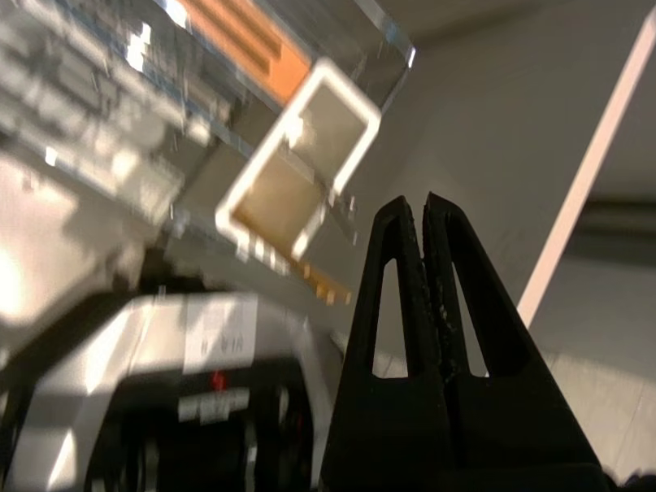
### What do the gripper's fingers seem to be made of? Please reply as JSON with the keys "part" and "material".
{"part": "gripper fingers", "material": "black plastic"}

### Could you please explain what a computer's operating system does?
It manages the computer's hardware and lets other programs run on it.

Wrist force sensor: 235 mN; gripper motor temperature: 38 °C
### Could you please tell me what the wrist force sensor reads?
235 mN

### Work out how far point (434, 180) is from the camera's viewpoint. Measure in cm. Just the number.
40.0

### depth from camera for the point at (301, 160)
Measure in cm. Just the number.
45.5

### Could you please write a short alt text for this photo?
A tilted, blurry view past black gripper fingers toward a grey surface and a white-framed object.

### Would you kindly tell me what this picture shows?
Two black gripper fingers with long slots point into a blurry indoor scene with a plain grey surface, a white rectangular frame, something orange, clear shiny items and a silver and black object at the lower left.

